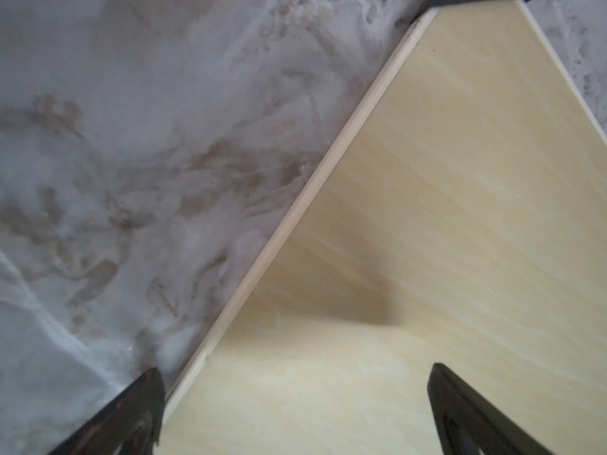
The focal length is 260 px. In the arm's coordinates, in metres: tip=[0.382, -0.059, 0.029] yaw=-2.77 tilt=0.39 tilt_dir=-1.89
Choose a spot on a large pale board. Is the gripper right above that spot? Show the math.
Large pale board: at (478, 249)
Spot straight below the gripper: (291, 357)
Offset right in the picture ≈ 0.086 m
Offset up in the picture ≈ 0.037 m
Picture right, in the arm's axes = (cos(yaw), sin(yaw)) = (cos(-2.77), sin(-2.77)) = (-0.932, -0.363)
Picture up, in the arm's axes = (-sin(yaw), cos(yaw)) = (0.363, -0.932)
Move = offset right × picture right + offset up × picture up = 0.086 × (-0.932, -0.363) + 0.037 × (0.363, -0.932) = (-0.067, -0.066) m
New position = tip + move = (0.382, -0.059) + (-0.067, -0.066) = (0.315, -0.125) m
Distance to move = √((-0.067)² + (-0.066)²) = 0.094 m
Lined up (within 0.02 m)? 0.094 ≥ 0.02, so no
